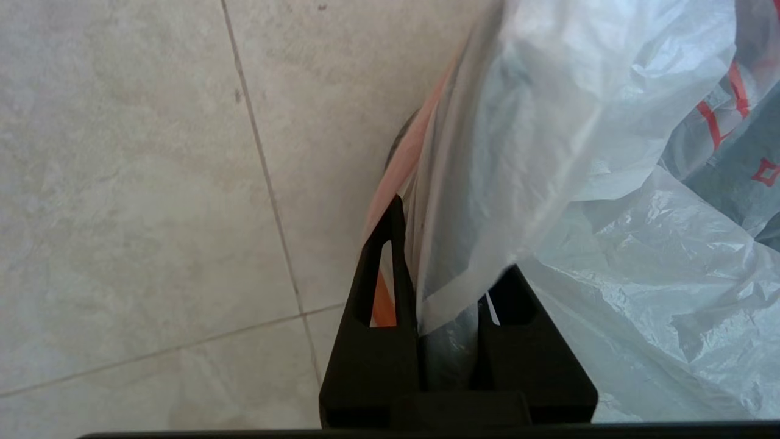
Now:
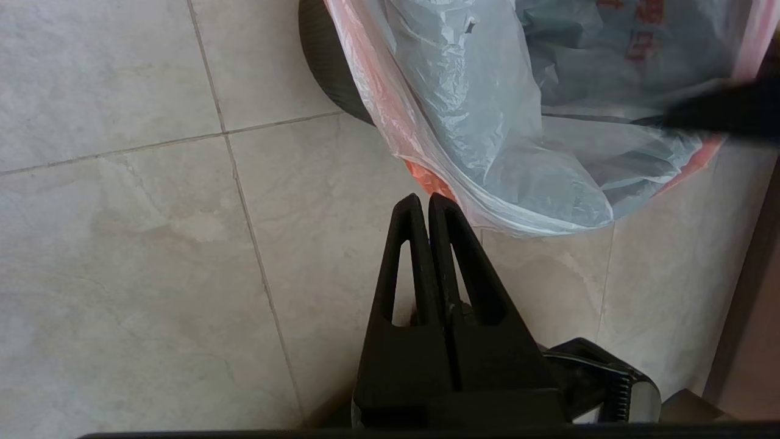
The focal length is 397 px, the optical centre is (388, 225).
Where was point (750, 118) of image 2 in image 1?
moved
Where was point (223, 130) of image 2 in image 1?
[301, 312]
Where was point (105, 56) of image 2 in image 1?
[193, 252]
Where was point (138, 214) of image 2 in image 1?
[214, 405]
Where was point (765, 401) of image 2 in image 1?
out of view
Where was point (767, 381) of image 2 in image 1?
out of view
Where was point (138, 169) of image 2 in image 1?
[215, 359]
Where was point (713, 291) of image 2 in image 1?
out of view
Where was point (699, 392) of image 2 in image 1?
out of view
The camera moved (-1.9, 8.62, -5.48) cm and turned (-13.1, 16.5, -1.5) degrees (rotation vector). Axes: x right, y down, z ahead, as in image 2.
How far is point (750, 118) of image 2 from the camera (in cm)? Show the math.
Same point in image 1: it moved, so can't triangulate
Estimated depth ≈ 15.4 cm
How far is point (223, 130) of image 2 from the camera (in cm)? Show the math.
Same point in image 1: (301, 312)
Lens distortion: small
With the camera's turn undone = (301, 312) rotated by (13.1, -16.5, 1.5) degrees = (171, 220)
Disparity in y = 220 - 130 = 90 px
Pixels from centre = 220 - 225 = -5 px
Depth = (focal length * move down - pixels from centre * move ahead) / disparity = (397 * 8.62 - (-5) * (-5.48)) / 90 = (3422.14 - 27.4) / 90 = 3394.74 / 90 = 37.7 cm
